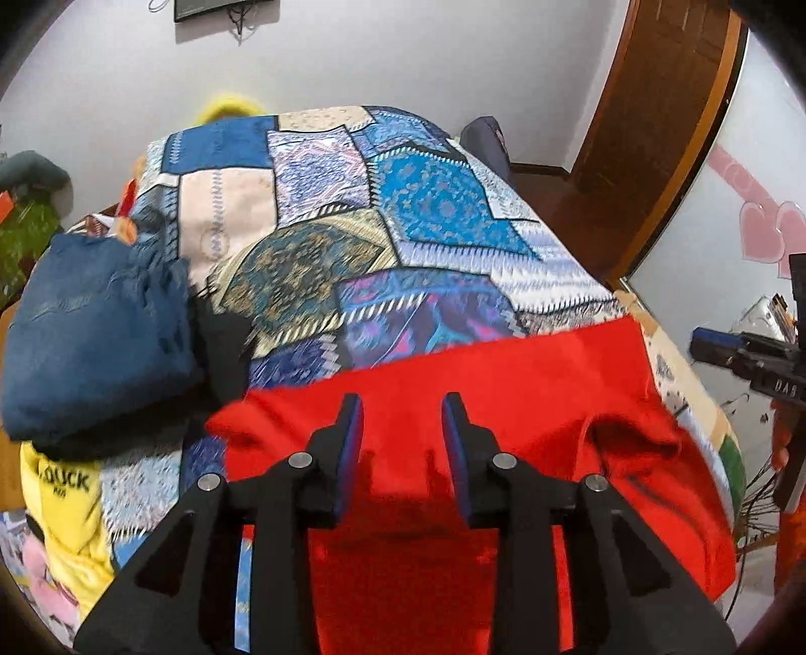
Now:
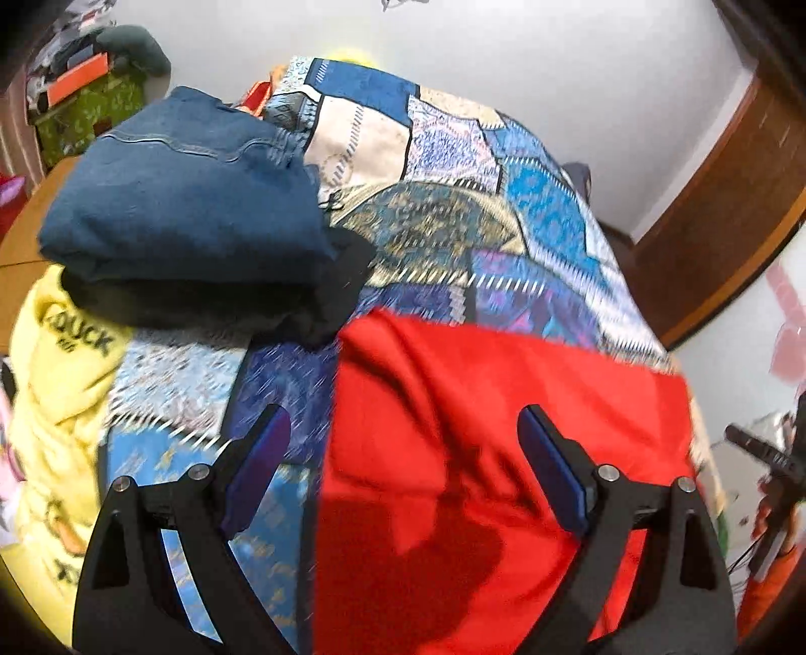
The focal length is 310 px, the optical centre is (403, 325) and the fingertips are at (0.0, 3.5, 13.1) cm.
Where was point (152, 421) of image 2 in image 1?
[134, 532]
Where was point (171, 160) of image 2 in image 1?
[62, 326]
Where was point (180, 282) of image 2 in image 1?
[107, 421]
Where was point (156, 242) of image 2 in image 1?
[73, 407]
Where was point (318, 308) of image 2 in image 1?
[216, 398]
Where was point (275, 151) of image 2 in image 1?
[130, 281]
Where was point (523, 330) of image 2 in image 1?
[402, 355]
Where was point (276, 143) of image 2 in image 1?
[130, 272]
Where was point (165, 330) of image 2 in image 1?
[122, 453]
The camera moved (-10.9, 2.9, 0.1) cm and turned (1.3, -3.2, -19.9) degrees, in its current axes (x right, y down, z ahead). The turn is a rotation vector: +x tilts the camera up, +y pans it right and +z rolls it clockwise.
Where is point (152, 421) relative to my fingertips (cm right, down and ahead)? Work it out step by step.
In image 1: (134, 532)
Lens distortion: too large to triangulate
Depth by eye ≈ 16.3 cm
Right of the camera ≈ -18.5 cm
Down from the camera ≈ 7.1 cm
Offset = (right, down, depth) − fingertips = (-18.5, 7.1, 16.3) − (0.0, 3.5, 13.1) = (-18.5, 3.6, 3.2) cm
Between the fingers? no
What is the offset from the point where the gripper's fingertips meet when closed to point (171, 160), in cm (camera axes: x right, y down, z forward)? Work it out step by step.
In image 1: (62, 326)
Lens distortion: too large to triangulate
Depth by eye ≈ 16.0 cm
Right of the camera ≈ -17.7 cm
Down from the camera ≈ -12.5 cm
Offset = (right, down, depth) − fingertips = (-17.7, -12.5, 16.0) − (0.0, 3.5, 13.1) = (-17.7, -16.0, 2.9) cm
Between the fingers? no
